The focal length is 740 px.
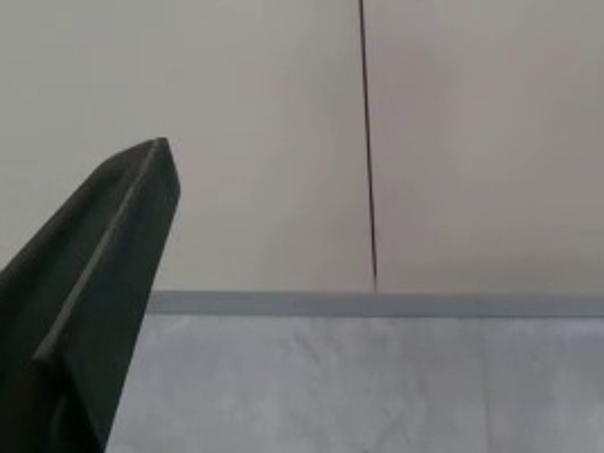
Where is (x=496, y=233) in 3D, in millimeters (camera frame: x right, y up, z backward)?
(201, -7, -730)

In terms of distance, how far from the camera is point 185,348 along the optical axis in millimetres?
937

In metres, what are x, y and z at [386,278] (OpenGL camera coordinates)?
(0.095, -0.057, -0.803)

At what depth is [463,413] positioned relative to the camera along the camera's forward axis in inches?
32.81

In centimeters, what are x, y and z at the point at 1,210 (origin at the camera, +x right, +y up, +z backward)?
(-30.7, 1.8, -78.9)

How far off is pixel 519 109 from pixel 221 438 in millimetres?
505

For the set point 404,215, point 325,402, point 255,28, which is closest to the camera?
point 255,28

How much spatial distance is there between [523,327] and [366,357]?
20.2 cm

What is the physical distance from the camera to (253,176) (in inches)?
27.94

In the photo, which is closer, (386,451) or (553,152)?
(553,152)

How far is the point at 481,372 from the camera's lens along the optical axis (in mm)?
861

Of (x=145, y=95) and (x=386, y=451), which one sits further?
(x=386, y=451)

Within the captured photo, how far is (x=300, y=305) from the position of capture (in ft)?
3.048

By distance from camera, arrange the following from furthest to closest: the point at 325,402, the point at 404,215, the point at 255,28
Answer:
the point at 325,402
the point at 404,215
the point at 255,28

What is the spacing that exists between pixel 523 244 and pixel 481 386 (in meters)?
0.205

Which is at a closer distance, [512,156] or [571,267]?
[512,156]

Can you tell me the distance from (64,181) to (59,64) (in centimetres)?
14.2

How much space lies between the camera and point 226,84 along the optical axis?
2.073 ft

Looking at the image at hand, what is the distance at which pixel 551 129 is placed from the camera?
62.6 centimetres

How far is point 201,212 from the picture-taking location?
2.485 feet

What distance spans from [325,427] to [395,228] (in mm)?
259

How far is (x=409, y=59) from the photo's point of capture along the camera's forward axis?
0.591 meters

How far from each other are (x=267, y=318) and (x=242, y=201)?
0.843 ft
